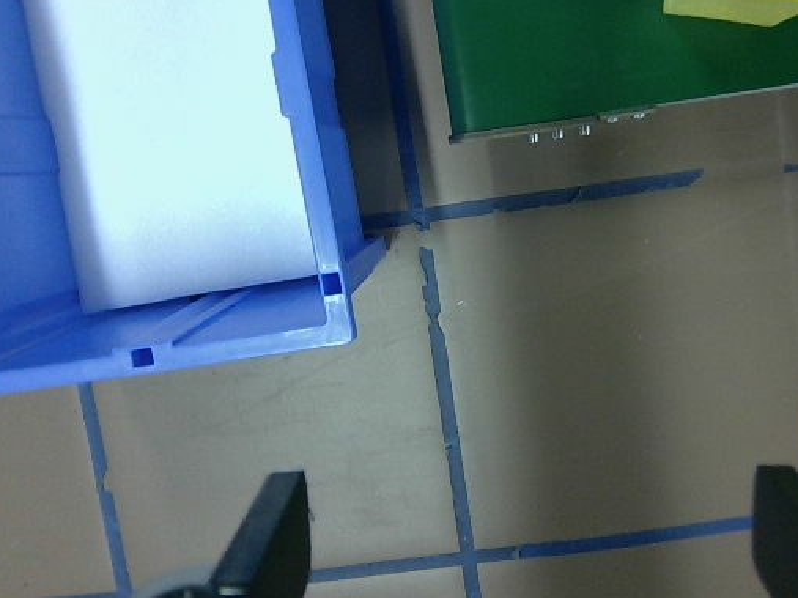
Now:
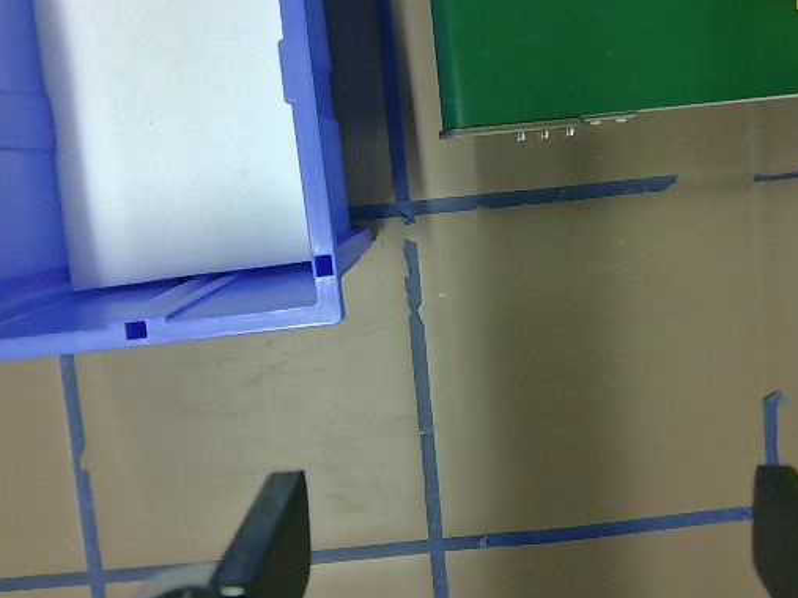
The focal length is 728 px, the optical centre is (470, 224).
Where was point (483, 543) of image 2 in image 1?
[517, 555]
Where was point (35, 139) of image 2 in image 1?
[37, 163]
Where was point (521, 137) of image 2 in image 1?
[535, 138]
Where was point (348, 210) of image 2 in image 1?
[360, 219]
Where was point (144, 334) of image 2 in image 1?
[150, 361]
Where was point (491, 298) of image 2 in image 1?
[512, 304]
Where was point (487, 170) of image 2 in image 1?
[502, 172]
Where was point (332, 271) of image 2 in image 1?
[341, 289]
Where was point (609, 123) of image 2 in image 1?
[627, 120]
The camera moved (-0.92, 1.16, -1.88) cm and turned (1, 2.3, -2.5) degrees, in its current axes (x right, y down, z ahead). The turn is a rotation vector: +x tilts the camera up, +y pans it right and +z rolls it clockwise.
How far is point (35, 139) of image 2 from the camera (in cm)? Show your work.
Match in image 1: (37, 163)
Lens distortion: small
Corrected for the turn = (37, 163) rotated by (-1, -2.3, 2.5) degrees = (0, 154)
Parallax in x = 0 - 35 = -35 px
Pixels from centre = 0 - 470 = -470 px
Depth = (focal length · move right - pixels from centre · move ahead) / parallax = (728 · (-0.92) - (-470) · (-1.88)) / (-35) = (-669.76 - 883.6) / (-35) = -1553.36 / (-35) = 44.4 cm
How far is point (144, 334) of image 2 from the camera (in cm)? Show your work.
Match in image 1: (150, 361)
Lens distortion: small
Corrected for the turn = (150, 361) rotated by (-1, -2.3, 2.5) degrees = (107, 362)
Parallax in x = 107 - 144 = -37 px
Pixels from centre = 107 - 470 = -363 px
Depth = (focal length · move right - pixels from centre · move ahead) / parallax = (728 · (-0.92) - (-363) · (-1.88)) / (-37) = (-669.76 - 682.44) / (-37) = -1352.2 / (-37) = 36.5 cm
